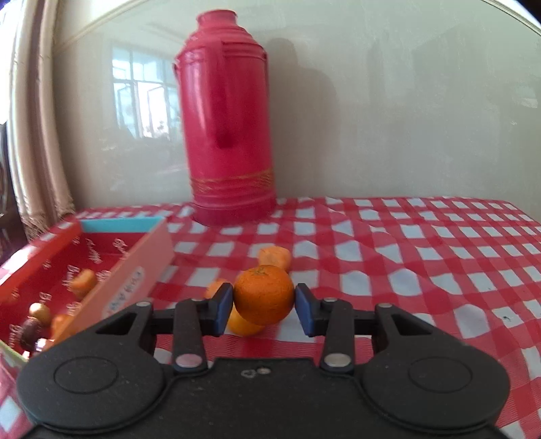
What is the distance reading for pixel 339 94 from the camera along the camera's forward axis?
0.416 m

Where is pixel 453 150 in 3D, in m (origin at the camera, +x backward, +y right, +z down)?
(-0.405, 0.402, -0.167)

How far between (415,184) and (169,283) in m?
0.487

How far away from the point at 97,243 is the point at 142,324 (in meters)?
0.331

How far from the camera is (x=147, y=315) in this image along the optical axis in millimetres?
78

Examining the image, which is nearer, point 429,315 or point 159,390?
point 159,390

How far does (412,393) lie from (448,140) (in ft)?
1.810

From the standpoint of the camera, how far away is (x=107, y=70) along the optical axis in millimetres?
450

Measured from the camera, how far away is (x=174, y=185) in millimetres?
549

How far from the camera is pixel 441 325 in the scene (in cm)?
16.6

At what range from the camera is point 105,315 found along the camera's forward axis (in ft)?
0.569

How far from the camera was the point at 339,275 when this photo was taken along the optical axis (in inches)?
9.94

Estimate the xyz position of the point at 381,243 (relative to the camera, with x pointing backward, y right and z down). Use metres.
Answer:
(-0.295, 0.149, 0.019)

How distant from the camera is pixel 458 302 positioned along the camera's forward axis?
17.9cm

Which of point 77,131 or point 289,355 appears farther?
point 77,131

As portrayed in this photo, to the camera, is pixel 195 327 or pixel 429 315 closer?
pixel 195 327

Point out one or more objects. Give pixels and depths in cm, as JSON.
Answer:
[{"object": "counter", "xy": [423, 256], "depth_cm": 25.9}, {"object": "box", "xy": [135, 270], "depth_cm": 22.2}]

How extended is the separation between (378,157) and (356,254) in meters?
0.269
